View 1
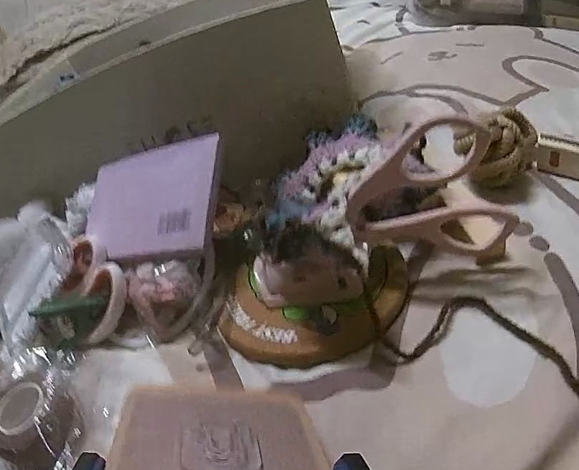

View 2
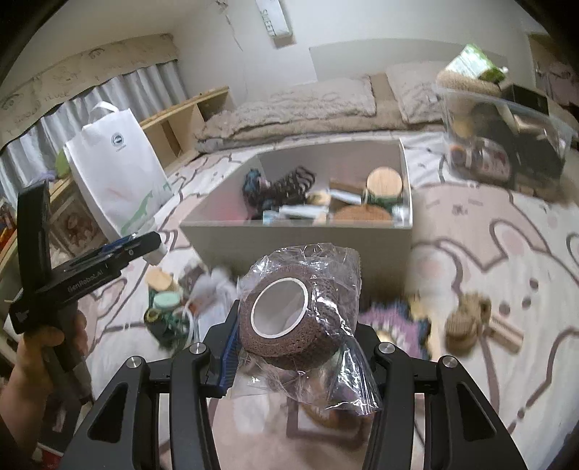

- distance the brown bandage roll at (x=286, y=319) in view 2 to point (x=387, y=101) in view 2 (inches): 39.0
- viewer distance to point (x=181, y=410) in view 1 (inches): 4.7
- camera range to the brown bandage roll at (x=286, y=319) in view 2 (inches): 3.7
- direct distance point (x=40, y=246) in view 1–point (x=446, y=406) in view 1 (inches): 10.2
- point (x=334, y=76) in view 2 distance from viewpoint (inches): 36.4
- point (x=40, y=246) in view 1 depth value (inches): 10.4
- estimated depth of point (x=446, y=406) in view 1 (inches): 5.8
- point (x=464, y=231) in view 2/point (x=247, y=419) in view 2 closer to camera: point (x=247, y=419) in view 2
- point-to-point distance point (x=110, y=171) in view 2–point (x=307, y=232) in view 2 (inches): 23.9
